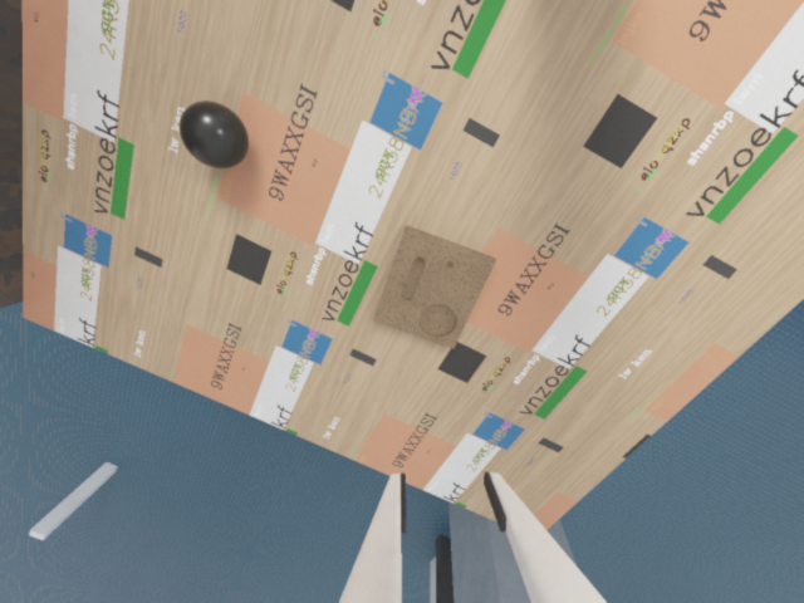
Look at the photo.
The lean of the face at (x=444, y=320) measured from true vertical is 90 deg.
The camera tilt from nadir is 23 deg.
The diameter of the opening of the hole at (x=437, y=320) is 1.7 in.
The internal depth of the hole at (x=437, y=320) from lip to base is 0.2 in.
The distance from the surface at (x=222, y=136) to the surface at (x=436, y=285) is 9.6 in.
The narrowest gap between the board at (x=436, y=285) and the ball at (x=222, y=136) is 6.6 in.
